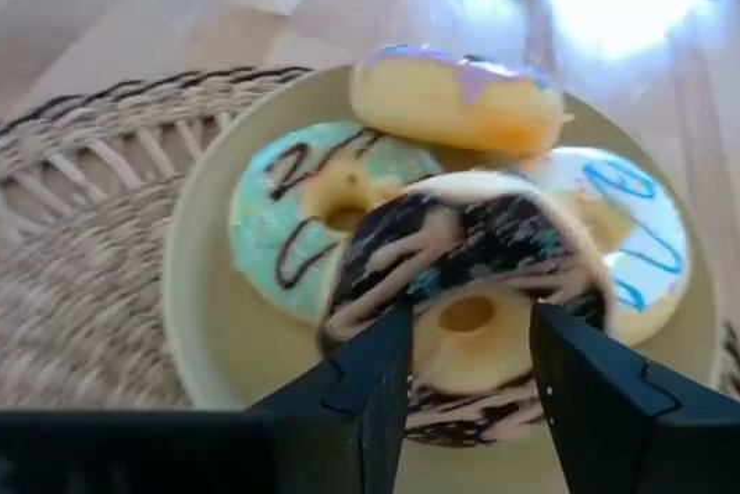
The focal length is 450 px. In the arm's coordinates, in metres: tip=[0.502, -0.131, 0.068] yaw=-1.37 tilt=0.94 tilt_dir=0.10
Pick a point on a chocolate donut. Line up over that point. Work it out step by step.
Chocolate donut: pixel (466, 279)
Where the gripper would land: (461, 353)
Gap right in the image ≈ -0.003 m
Gap up in the image ≈ 0.009 m
Image right, in the arm's axes = (cos(yaw), sin(yaw)) = (cos(-1.37), sin(-1.37)) = (0.199, -0.980)
Image up, in the arm's axes = (-sin(yaw), cos(yaw)) = (0.980, 0.199)
Move = gap right × image right + gap up × image up = -0.003 × (0.199, -0.980) + 0.009 × (0.980, 0.199) = (0.008, 0.005) m
Target = tip + move = (0.502, -0.131) + (0.008, 0.005) = (0.510, -0.126) m
Length of the move = √(0.008² + 0.005²) = 0.009 m
Already lined up (within 0.02 m)? 0.009 < 0.02, so yes
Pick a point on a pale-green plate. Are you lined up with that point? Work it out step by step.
Pale-green plate: pixel (207, 341)
Where the gripper would land: (461, 353)
Gap right in the image ≈ -0.077 m
Gap up in the image ≈ 0.009 m
Image right, in the arm's axes = (cos(yaw), sin(yaw)) = (cos(-1.37), sin(-1.37)) = (0.199, -0.980)
Image up, in the arm's axes = (-sin(yaw), cos(yaw)) = (0.980, 0.199)
Move = gap right × image right + gap up × image up = -0.077 × (0.199, -0.980) + 0.009 × (0.980, 0.199) = (-0.007, 0.077) m
Target = tip + move = (0.502, -0.131) + (-0.007, 0.077) = (0.495, -0.054) m
Length of the move = √((-0.007)² + 0.077²) = 0.077 m
Lined up (within 0.02 m)? 0.077 ≥ 0.02, so no
